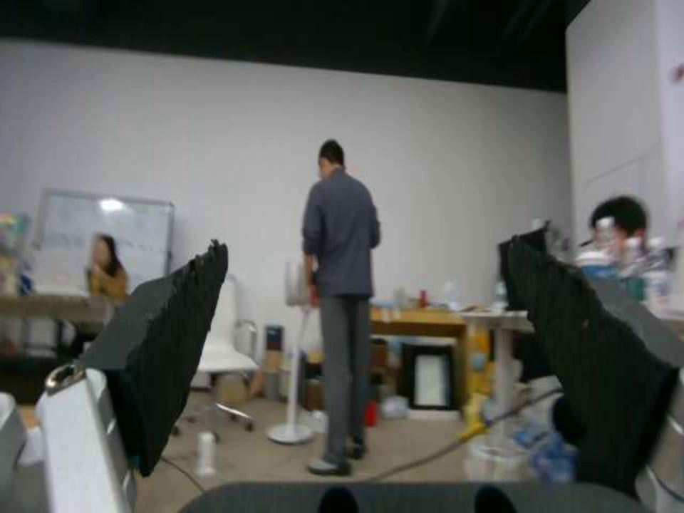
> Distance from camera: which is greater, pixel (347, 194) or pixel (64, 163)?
Farther: pixel (64, 163)
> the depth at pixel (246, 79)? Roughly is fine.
Estimated at 4.4 meters.
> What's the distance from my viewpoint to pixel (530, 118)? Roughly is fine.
Maybe 4.6 meters.
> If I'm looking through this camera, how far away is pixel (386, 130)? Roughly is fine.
Close to 4.5 meters.
